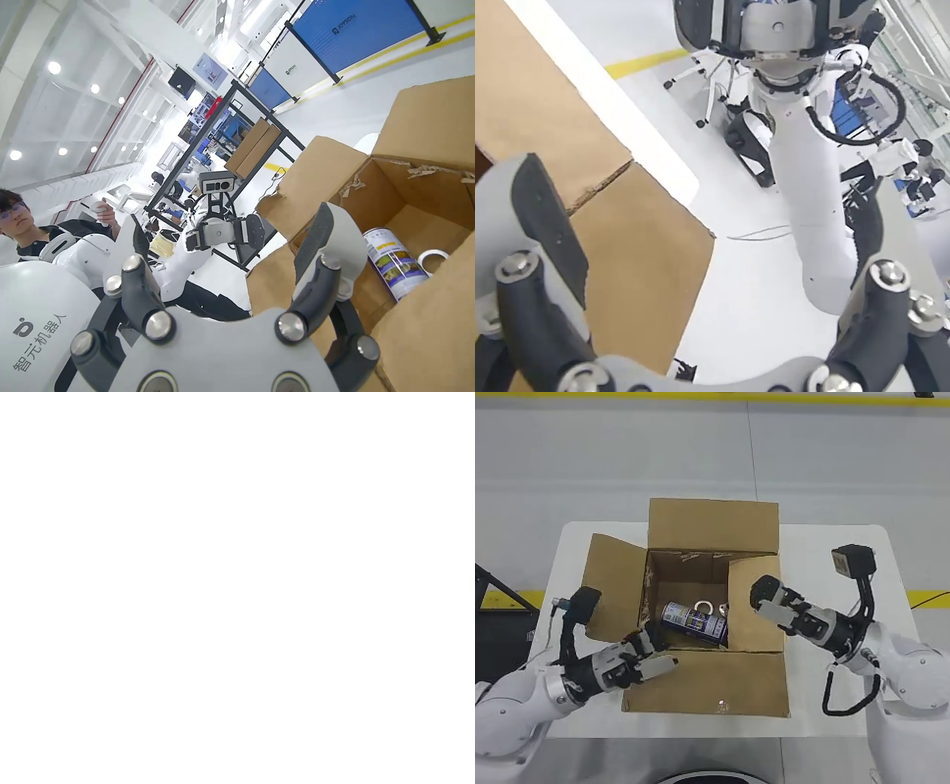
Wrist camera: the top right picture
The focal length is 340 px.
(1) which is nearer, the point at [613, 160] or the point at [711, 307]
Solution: The point at [613, 160].
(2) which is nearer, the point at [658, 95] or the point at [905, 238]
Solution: The point at [905, 238].
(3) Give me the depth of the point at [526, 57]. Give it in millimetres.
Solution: About 319 millimetres.
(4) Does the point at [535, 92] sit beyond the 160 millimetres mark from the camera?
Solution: Yes.
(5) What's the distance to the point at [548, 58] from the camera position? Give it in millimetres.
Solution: About 337 millimetres.
